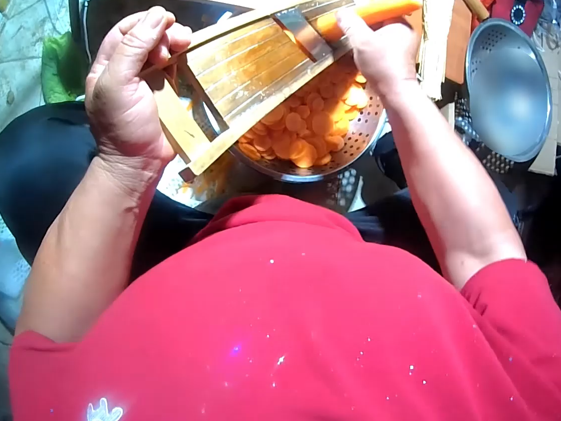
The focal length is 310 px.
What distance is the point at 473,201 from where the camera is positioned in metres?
0.254

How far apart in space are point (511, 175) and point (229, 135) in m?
0.891

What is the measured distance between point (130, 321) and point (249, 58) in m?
0.240

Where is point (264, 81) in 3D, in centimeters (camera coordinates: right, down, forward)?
(-1.8, -12.0, 26.9)

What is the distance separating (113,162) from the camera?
18.9 centimetres

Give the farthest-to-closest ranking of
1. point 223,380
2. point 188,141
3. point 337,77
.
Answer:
1. point 337,77
2. point 188,141
3. point 223,380

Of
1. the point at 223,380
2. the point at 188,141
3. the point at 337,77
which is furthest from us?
the point at 337,77

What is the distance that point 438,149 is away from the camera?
0.273 m

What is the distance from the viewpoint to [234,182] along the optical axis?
0.718 metres

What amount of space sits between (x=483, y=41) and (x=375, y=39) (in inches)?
23.25

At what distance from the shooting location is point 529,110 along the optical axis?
0.609 m

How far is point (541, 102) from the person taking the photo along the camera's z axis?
58.1 centimetres

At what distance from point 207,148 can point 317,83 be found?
0.356 m

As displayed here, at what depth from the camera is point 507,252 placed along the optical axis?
22.6 centimetres

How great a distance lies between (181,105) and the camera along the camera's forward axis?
0.221 m

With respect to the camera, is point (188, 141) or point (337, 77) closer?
point (188, 141)

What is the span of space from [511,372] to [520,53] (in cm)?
86.2

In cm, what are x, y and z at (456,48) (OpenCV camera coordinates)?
(36.6, -34.8, 50.9)

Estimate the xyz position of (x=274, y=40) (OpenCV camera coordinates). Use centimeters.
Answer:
(-1.1, -17.6, 28.5)

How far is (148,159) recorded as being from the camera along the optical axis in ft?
0.668

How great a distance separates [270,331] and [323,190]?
654 millimetres

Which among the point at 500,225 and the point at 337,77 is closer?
the point at 500,225
